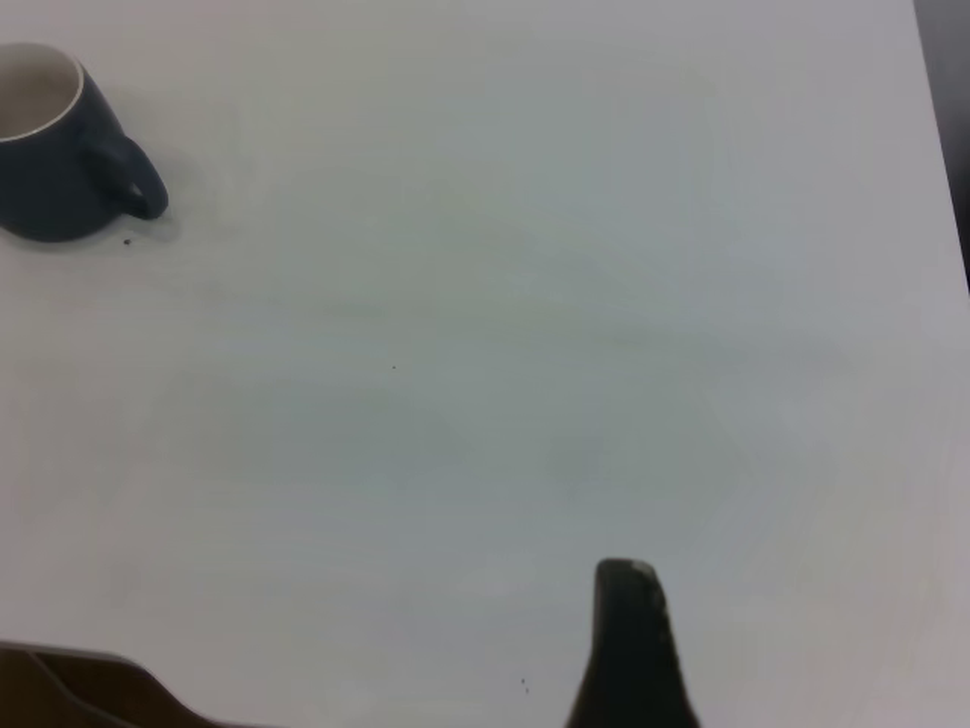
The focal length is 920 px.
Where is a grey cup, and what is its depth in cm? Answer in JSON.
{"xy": [53, 152], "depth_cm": 50.9}
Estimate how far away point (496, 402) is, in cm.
51.9
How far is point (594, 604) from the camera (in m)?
0.463
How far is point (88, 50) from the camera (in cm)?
64.6
